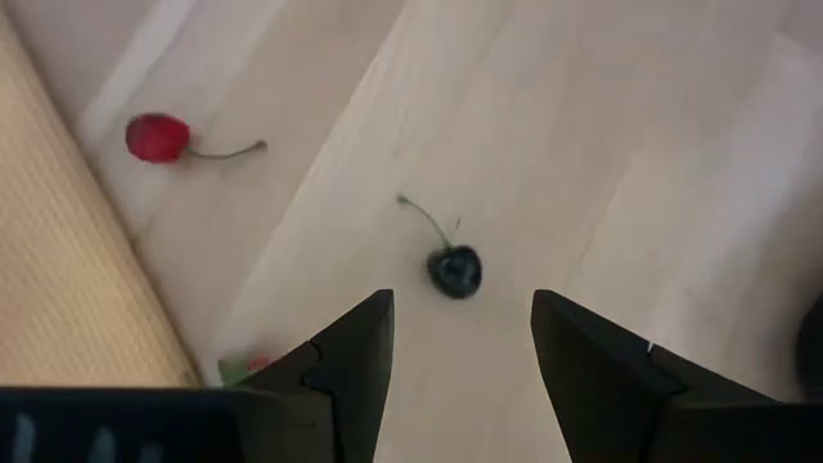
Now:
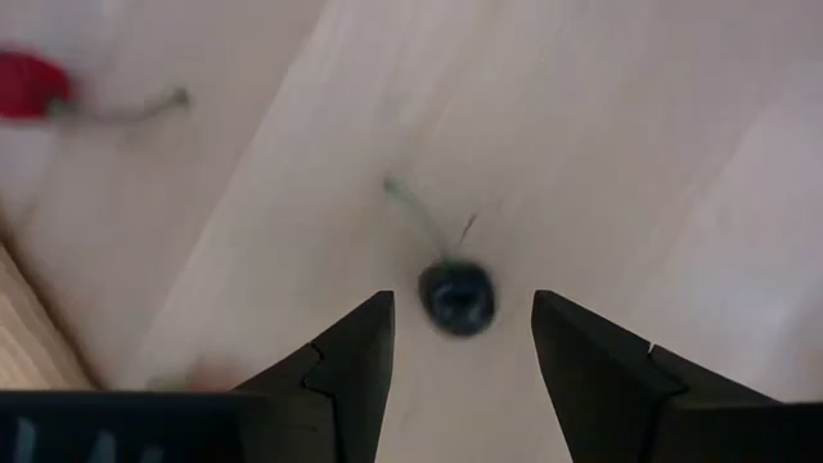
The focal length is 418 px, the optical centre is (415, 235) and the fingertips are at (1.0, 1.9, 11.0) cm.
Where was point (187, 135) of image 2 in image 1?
[263, 169]
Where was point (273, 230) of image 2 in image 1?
[319, 235]
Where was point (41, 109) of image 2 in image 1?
[179, 150]
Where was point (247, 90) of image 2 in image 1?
[304, 140]
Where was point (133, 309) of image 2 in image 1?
[218, 297]
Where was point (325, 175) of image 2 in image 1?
[357, 196]
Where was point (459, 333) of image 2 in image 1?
[456, 297]
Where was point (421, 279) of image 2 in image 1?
[426, 260]
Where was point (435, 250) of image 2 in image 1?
[436, 238]
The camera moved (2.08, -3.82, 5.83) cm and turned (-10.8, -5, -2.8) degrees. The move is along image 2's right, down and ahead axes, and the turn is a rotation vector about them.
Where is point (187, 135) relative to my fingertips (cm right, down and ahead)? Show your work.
Same point in image 1: (263, 169)
Lens distortion: small
With the camera's turn undone = (263, 169) rotated by (10.8, 5, 2.8) degrees = (302, 81)
Shift in x = 302 - 187 = 115 px
Pixels from centre = 302 - 415 = -113 px
Depth = (focal length · move right - pixels from centre · move ahead) / shift = (418 · 2.08 - (-113) · 5.83) / 115 = (869.44 - (-658.79)) / 115 = 1528.23 / 115 = 13.3 cm
Right of the camera = (x - centre x) · depth / focal length = (187 - 415) · 13.3 / 418 = -7.3 cm
Down from the camera = (y - centre y) · depth / focal length = (135 - 235) · 13.3 / 418 = -3.2 cm
From the fingertips = (right, down, depth) - fingertips = (-7.3, -3.2, 13.3) - (1.0, 1.9, 11.0) = (-8.3, -5.1, 2.3) cm
Between the fingers? no
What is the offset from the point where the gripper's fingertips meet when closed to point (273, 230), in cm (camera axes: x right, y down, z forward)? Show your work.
Same point in image 1: (319, 235)
Lens distortion: small
With the camera's turn undone = (319, 235) rotated by (10.8, 5, 2.8) degrees = (357, 152)
Shift in x = 357 - 273 = 84 px
Pixels from centre = 357 - 415 = -58 px
Depth = (focal length · move right - pixels from centre · move ahead) / shift = (418 · 2.08 - (-58) · 5.83) / 84 = (869.44 - (-338.14)) / 84 = 1207.58 / 84 = 14.4 cm
Right of the camera = (x - centre x) · depth / focal length = (273 - 415) · 14.4 / 418 = -4.9 cm
Down from the camera = (y - centre y) · depth / focal length = (230 - 235) · 14.4 / 418 = -0.2 cm
From the fingertips = (right, down, depth) - fingertips = (-4.9, -0.2, 14.4) - (1.0, 1.9, 11.0) = (-5.9, -2.1, 3.4) cm
Between the fingers? no
